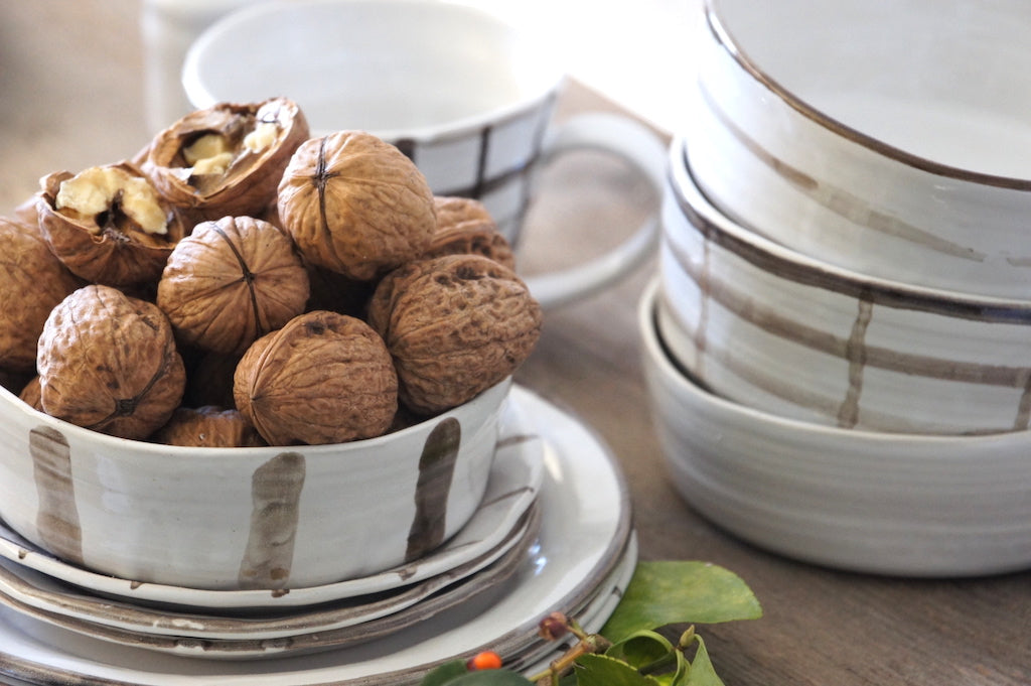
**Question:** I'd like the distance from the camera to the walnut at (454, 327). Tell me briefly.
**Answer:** 37.1cm from the camera.

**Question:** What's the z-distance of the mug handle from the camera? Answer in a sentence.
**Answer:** It's about 55.0cm away.

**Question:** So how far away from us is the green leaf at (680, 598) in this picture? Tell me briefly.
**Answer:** Depth: 40.1cm.

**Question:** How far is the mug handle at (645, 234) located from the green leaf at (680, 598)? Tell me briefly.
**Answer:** Approximately 17.7cm.

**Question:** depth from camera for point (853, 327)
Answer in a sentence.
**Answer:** That's 41.3cm.

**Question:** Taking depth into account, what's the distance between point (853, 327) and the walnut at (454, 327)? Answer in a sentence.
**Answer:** The distance is about 10.5cm.

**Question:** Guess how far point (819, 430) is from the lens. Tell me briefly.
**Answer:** 42.6cm.

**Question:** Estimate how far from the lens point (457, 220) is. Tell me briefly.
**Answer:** Somewhere near 40.9cm.

